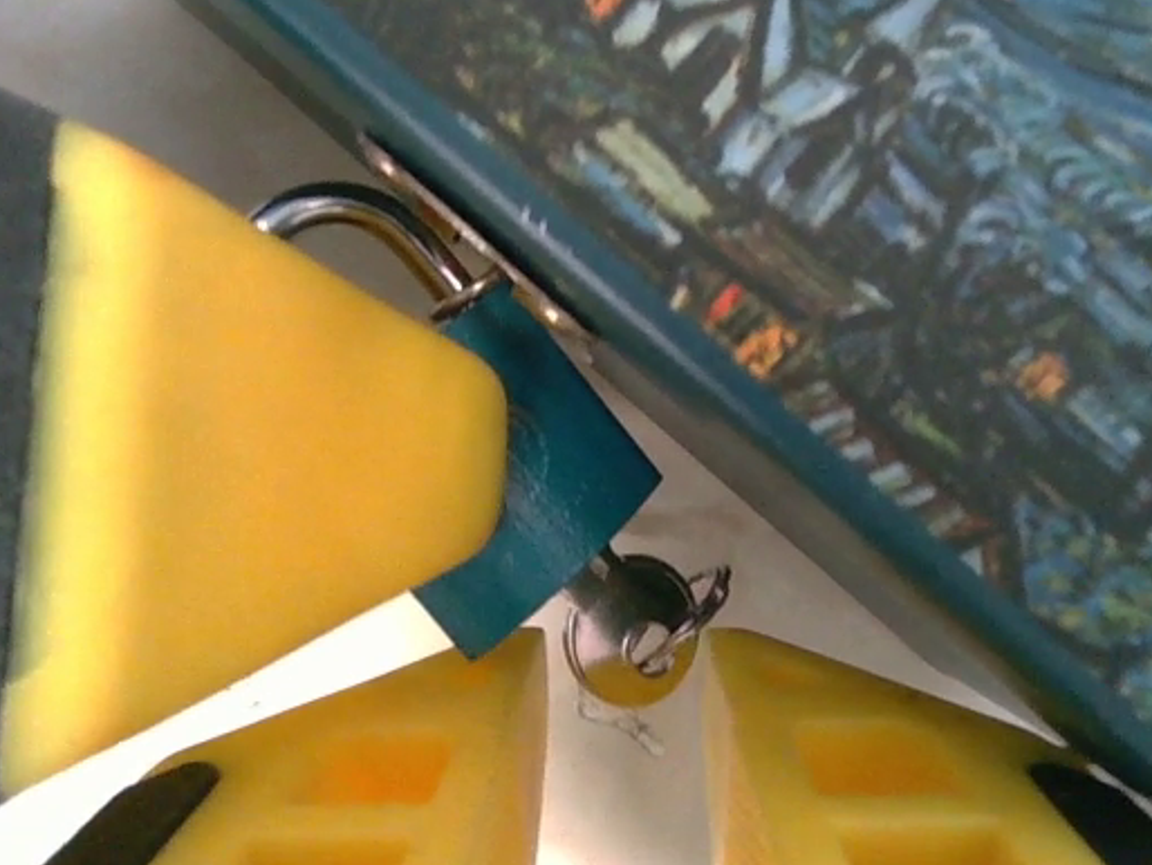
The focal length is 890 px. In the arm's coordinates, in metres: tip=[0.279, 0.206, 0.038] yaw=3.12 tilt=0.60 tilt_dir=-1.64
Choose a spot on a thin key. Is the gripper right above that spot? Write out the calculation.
Thin key: at (633, 628)
Going straight down, the gripper lands at: (627, 671)
Gap right in the picture: about 0.001 m
Gap up in the picture: about 0.006 m
Picture right, in the arm's axes = (cos(yaw), sin(yaw)) = (cos(3.12), sin(3.12)) = (-1.000, 0.022)
Picture up, in the arm's axes = (-sin(yaw), cos(yaw)) = (-0.022, -1.000)
Move = gap right * picture right + gap up * picture up = 0.001 * (-1.000, 0.022) + 0.006 * (-0.022, -1.000) = (-0.001, -0.006) m
Goal = tip + move = (0.279, 0.206) + (-0.001, -0.006) = (0.278, 0.200) m
Length of the move = sqrt((-0.001)^2 + (-0.006)^2) = 0.006 m
Lined up (within 0.02 m)? 0.006 < 0.02, so yes
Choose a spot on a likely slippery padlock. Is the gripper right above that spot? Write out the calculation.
Likely slippery padlock: at (543, 489)
Going straight down, the gripper lands at: (627, 671)
Gap right in the picture: about -0.007 m
Gap up in the picture: about 0.020 m
Picture right, in the arm's axes = (cos(yaw), sin(yaw)) = (cos(3.12), sin(3.12)) = (-1.000, 0.022)
Picture up, in the arm's axes = (-sin(yaw), cos(yaw)) = (-0.022, -1.000)
Move = gap right * picture right + gap up * picture up = -0.007 * (-1.000, 0.022) + 0.020 * (-0.022, -1.000) = (0.007, -0.020) m
Goal = tip + move = (0.279, 0.206) + (0.007, -0.020) = (0.286, 0.186) m
Length of the move = sqrt(0.007^2 + (-0.020)^2) = 0.021 m
Lined up (within 0.02 m)? 0.021 >= 0.02, so no
